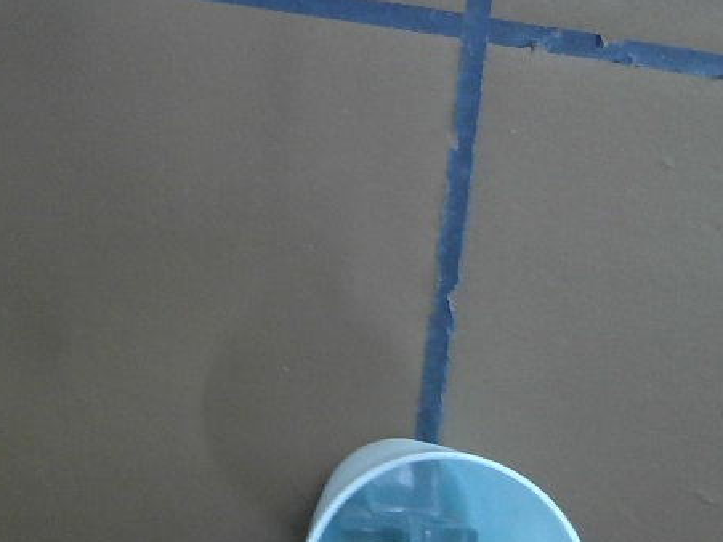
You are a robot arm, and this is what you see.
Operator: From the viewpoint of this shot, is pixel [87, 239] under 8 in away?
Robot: no
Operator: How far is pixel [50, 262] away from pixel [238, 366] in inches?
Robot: 3.1
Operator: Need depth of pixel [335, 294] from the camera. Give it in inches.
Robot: 10.8
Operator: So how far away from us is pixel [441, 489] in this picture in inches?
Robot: 10.4
